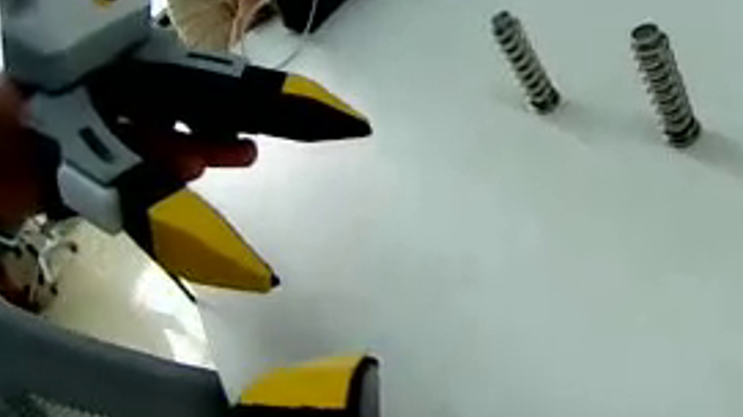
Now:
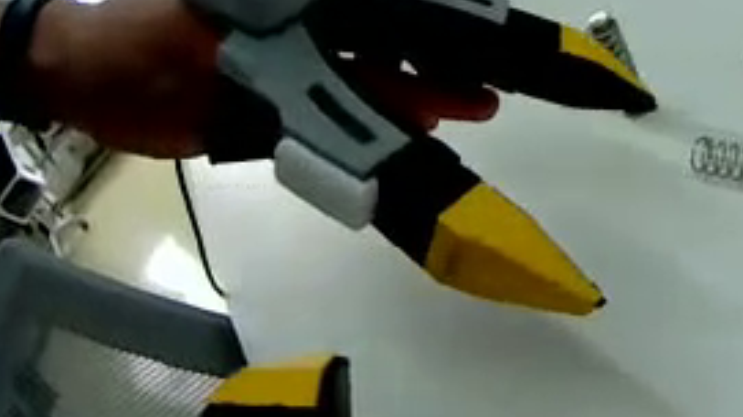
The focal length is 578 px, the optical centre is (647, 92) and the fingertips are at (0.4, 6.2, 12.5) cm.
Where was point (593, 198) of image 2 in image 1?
[646, 241]
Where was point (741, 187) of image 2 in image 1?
out of view
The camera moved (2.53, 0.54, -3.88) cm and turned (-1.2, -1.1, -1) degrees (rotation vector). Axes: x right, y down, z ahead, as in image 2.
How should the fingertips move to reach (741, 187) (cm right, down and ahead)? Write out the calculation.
Same point in image 1: out of view, so can't triangulate
Depth ≈ 23.5 cm
Right of the camera = (x - centre x) × depth / focal length = (741 - 647) × 23.5 / 578 = 3.8 cm
Down from the camera = (y - centre y) × depth / focal length = (187 - 92) × 23.5 / 578 = 3.9 cm
From the fingertips = (right, down, depth) - fingertips = (3.8, 3.9, 23.5) - (0.4, 6.2, 12.5) = (3.4, -2.3, 11.0) cm
Between the fingers? no
